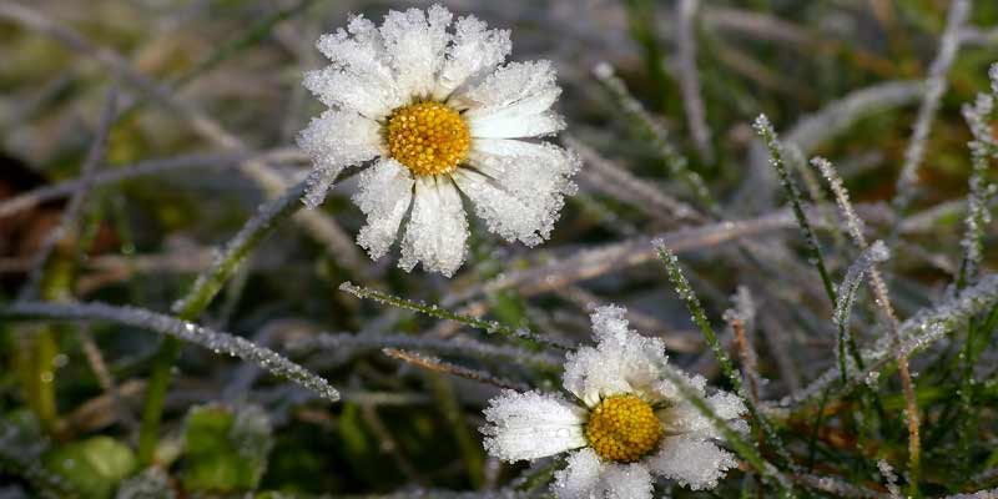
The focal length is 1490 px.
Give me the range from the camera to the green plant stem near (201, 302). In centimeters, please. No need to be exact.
I'd estimate 13 cm.
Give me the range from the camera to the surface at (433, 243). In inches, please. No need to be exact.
Estimated at 4 in.
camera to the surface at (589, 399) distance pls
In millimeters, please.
112 mm, roughly.
